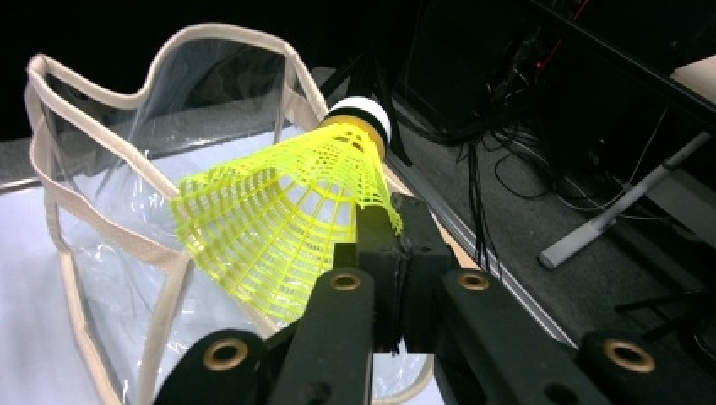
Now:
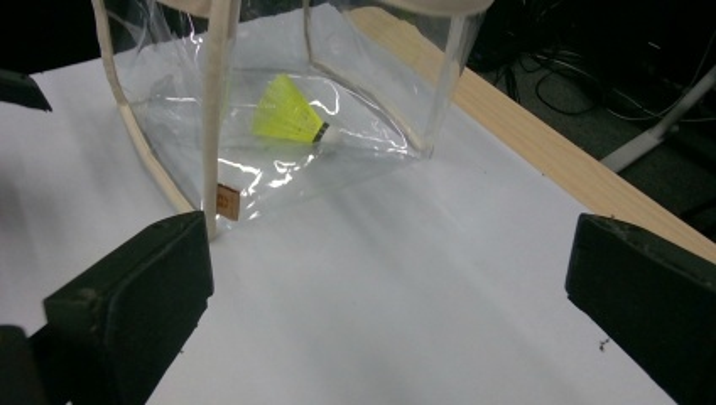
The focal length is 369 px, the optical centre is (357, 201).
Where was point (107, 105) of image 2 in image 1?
[45, 251]
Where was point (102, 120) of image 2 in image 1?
[37, 272]
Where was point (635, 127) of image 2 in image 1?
[580, 216]
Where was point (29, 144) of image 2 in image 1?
out of view
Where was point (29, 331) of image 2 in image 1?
out of view
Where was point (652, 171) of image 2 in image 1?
[592, 261]
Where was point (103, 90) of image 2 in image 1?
[45, 229]
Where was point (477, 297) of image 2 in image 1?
out of view
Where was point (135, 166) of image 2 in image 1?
[67, 339]
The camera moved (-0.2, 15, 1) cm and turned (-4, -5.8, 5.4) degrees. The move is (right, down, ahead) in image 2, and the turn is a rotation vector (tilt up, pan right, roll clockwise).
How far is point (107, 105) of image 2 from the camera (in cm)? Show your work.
Match in image 1: (45, 251)
Lens distortion: small
With the camera's turn undone = (45, 251) rotated by (4, 5.8, -5.4) degrees = (111, 247)
Disparity in y = 247 - 105 = 142 px
Pixels from centre = 247 - 201 = 46 px
Depth = (focal length × move down - pixels from centre × move ahead) / disparity = (369 × 15 - 46 × 1) / 142 = (5535 - 46) / 142 = 5489 / 142 = 38.7 cm
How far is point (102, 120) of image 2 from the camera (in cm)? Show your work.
Match in image 1: (37, 272)
Lens distortion: small
With the camera's turn undone = (37, 272) rotated by (4, 5.8, -5.4) degrees = (107, 267)
Disparity in y = 267 - 120 = 147 px
Pixels from centre = 267 - 201 = 66 px
Depth = (focal length × move down - pixels from centre × move ahead) / disparity = (369 × 15 - 66 × 1) / 147 = (5535 - 66) / 147 = 5469 / 147 = 37.2 cm
